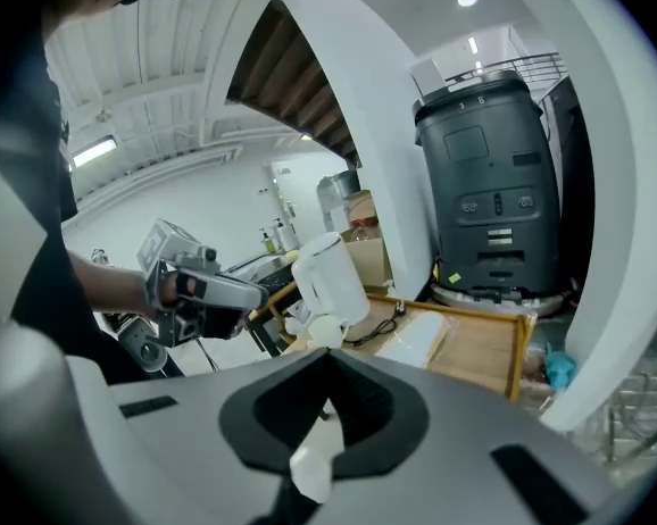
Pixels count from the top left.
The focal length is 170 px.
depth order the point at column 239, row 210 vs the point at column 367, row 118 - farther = the point at column 239, row 210
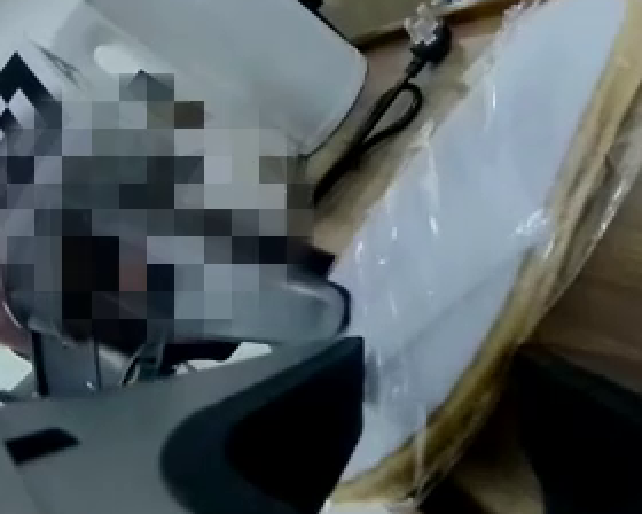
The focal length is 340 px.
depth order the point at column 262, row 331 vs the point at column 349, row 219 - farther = the point at column 349, row 219
